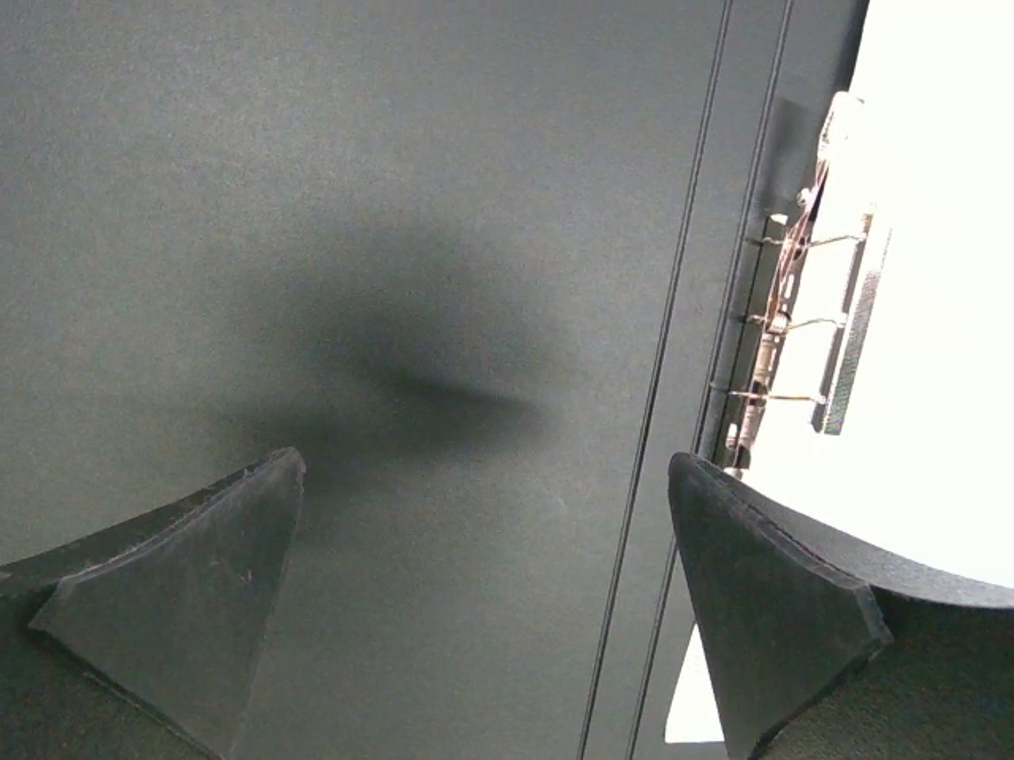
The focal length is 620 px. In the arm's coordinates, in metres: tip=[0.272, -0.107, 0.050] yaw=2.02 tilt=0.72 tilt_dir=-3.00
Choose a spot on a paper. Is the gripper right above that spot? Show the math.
Paper: pixel (935, 317)
Spot straight below the gripper: (458, 429)
Offset right in the picture ≈ 0.168 m
Offset up in the picture ≈ 0.030 m
Picture right, in the arm's axes = (cos(yaw), sin(yaw)) = (cos(2.02), sin(2.02)) = (-0.434, 0.901)
Picture up, in the arm's axes = (-sin(yaw), cos(yaw)) = (-0.901, -0.434)
Move = offset right × picture right + offset up × picture up = 0.168 × (-0.434, 0.901) + 0.030 × (-0.901, -0.434) = (-0.100, 0.138) m
Target = tip + move = (0.272, -0.107) + (-0.100, 0.138) = (0.172, 0.031) m
Distance to move = √((-0.100)² + 0.138²) = 0.170 m
Lined up (within 0.02 m)? 0.170 ≥ 0.02, so no
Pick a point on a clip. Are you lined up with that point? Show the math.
Clip: pixel (785, 320)
Spot straight below the gripper: (458, 429)
Offset right in the picture ≈ 0.102 m
Offset up in the picture ≈ 0.031 m
Picture right, in the arm's axes = (cos(yaw), sin(yaw)) = (cos(2.02), sin(2.02)) = (-0.434, 0.901)
Picture up, in the arm's axes = (-sin(yaw), cos(yaw)) = (-0.901, -0.434)
Move = offset right × picture right + offset up × picture up = 0.102 × (-0.434, 0.901) + 0.031 × (-0.901, -0.434) = (-0.072, 0.078) m
Target = tip + move = (0.272, -0.107) + (-0.072, 0.078) = (0.200, -0.029) m
Distance to move = √((-0.072)² + 0.078²) = 0.106 m
Lined up (within 0.02 m)? 0.106 ≥ 0.02, so no
